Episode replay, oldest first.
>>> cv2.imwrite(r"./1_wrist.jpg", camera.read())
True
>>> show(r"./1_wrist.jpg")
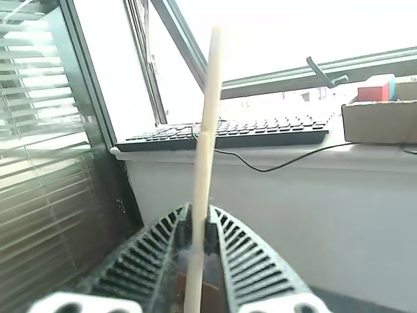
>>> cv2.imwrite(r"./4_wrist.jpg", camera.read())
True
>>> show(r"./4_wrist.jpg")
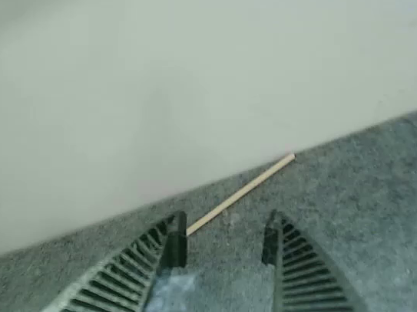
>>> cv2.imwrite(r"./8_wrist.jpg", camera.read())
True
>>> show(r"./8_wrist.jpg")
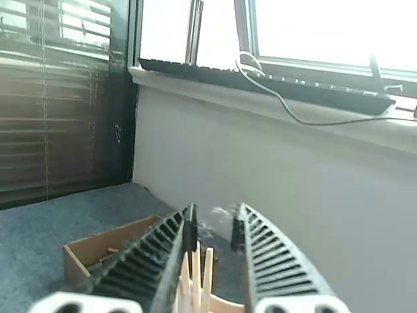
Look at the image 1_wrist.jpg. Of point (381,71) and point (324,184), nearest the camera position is point (324,184).
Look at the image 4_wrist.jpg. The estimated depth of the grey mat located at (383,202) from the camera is 0.26 metres.
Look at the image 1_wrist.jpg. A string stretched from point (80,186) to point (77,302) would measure 0.68 metres.
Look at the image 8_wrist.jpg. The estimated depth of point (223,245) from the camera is 0.53 metres.
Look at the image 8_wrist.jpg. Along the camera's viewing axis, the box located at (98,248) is 0.43 metres out.
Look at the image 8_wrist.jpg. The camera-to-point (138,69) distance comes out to 0.61 metres.
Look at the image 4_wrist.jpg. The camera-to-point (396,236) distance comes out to 0.24 metres.
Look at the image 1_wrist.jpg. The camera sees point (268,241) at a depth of 0.55 metres.
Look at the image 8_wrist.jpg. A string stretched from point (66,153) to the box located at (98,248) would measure 0.28 metres.
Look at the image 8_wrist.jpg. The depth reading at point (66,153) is 0.63 metres.
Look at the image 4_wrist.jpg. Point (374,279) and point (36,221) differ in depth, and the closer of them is point (374,279).
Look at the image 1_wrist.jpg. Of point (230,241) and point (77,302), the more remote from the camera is point (230,241).
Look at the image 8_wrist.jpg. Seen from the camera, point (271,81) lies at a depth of 0.40 metres.
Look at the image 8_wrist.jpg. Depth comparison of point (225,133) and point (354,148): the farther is point (225,133).
